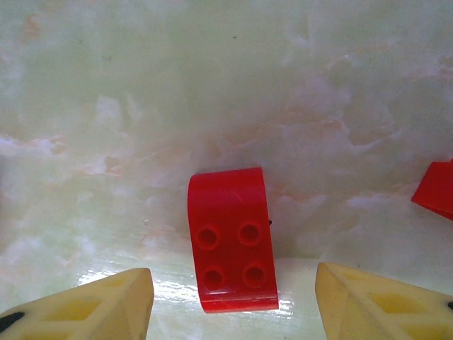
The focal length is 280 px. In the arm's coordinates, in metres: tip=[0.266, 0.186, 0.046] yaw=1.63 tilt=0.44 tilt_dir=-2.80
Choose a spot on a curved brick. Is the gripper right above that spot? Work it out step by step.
Curved brick: pixel (232, 241)
Going straight down, the gripper lands at: (238, 264)
Gap right in the image ≈ -0.001 m
Gap up in the image ≈ 0.009 m
Image right, in the arm's axes = (cos(yaw), sin(yaw)) = (cos(1.63), sin(1.63)) = (-0.059, 0.998)
Image up, in the arm's axes = (-sin(yaw), cos(yaw)) = (-0.998, -0.059)
Move = gap right · image right + gap up · image up = -0.001 · (-0.059, 0.998) + 0.009 · (-0.998, -0.059) = (-0.009, -0.002) m
Goal = tip + move = (0.266, 0.186) + (-0.009, -0.002) = (0.257, 0.184) m
Length of the move = √((-0.009)² + (-0.002)²) = 0.009 m
Lined up (within 0.02 m)? 0.009 < 0.02, so yes
